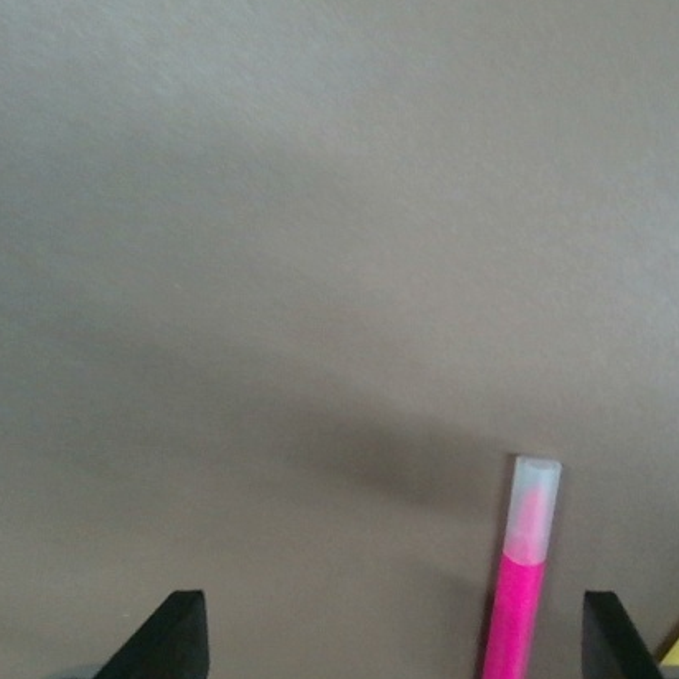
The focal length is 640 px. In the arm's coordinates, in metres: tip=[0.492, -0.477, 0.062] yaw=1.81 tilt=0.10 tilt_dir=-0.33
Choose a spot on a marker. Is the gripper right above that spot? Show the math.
Marker: pixel (511, 650)
Spot straight below the gripper: (418, 527)
Error right in the picture ≈ 0.034 m
Error up in the picture ≈ -0.045 m
Picture right, in the arm's axes = (cos(yaw), sin(yaw)) = (cos(1.81), sin(1.81)) = (-0.237, 0.972)
Picture up, in the arm's axes = (-sin(yaw), cos(yaw)) = (-0.972, -0.237)
Move = error right × picture right + error up × picture up = 0.034 × (-0.237, 0.972) + (-0.045) × (-0.972, -0.237) = (0.036, 0.044) m
Goal = tip + move = (0.492, -0.477) + (0.036, 0.044) = (0.528, -0.433) m
Distance to move = √(0.036² + 0.044²) = 0.057 m
Lined up (within 0.02 m)? 0.057 ≥ 0.02, so no
